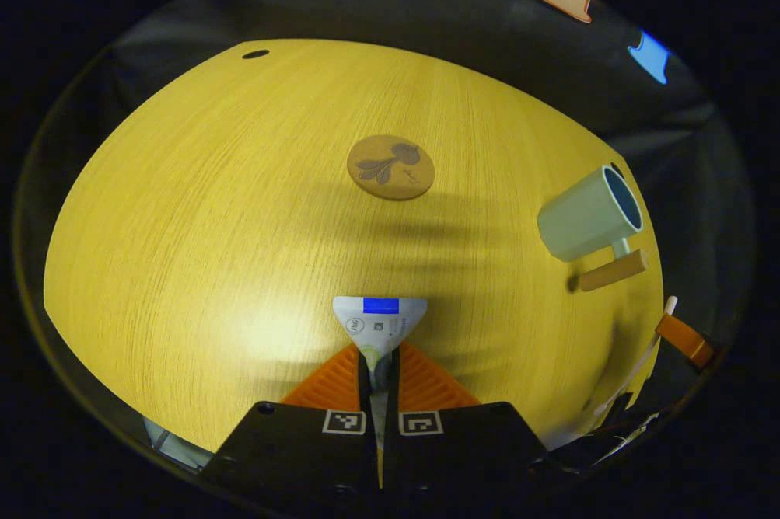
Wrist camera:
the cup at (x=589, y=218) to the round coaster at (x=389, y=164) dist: 7.7 inches.
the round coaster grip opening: 3.3 inches.
